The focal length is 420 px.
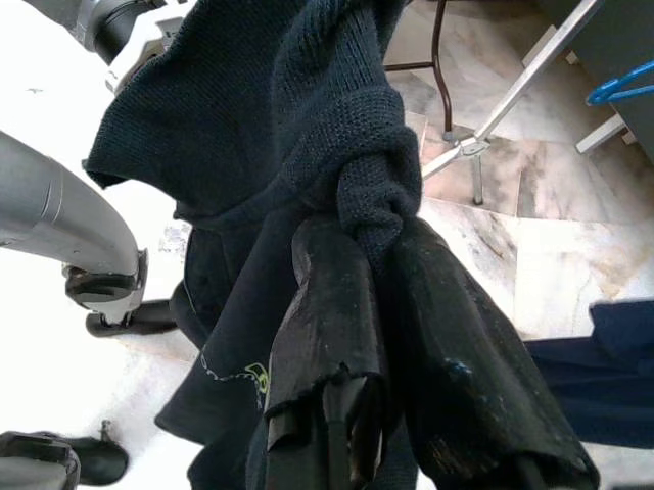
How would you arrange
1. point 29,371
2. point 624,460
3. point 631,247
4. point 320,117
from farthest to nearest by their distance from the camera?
point 631,247 > point 624,460 > point 29,371 > point 320,117

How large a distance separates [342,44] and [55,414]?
2.913 ft

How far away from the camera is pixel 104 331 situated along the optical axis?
30.73 inches

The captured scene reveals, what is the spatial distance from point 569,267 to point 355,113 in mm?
1269

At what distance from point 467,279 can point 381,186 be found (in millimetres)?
24

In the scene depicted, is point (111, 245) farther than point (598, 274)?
No

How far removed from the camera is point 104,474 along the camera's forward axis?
27.23 inches

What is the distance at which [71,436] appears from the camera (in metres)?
0.723

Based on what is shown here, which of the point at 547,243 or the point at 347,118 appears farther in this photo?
the point at 547,243

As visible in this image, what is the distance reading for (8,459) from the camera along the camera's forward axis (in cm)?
42.1

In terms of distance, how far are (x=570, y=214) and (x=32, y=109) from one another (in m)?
1.489

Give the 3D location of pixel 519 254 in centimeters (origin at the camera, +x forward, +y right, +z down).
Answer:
(112.2, 52.6, 4.2)

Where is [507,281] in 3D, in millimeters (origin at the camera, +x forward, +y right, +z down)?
(1078, 473, 110)

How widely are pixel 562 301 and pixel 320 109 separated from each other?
1208 millimetres

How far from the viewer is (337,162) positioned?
7.9cm

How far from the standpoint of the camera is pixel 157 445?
2.444 ft

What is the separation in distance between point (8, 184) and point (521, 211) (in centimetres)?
118.7

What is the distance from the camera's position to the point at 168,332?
32.48 inches

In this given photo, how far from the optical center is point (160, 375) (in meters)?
0.791

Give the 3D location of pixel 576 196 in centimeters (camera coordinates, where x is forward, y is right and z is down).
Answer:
(127.4, 77.7, -13.4)

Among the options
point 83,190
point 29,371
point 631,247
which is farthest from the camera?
point 631,247

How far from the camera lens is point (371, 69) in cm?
8.1

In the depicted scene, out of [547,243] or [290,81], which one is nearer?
[290,81]
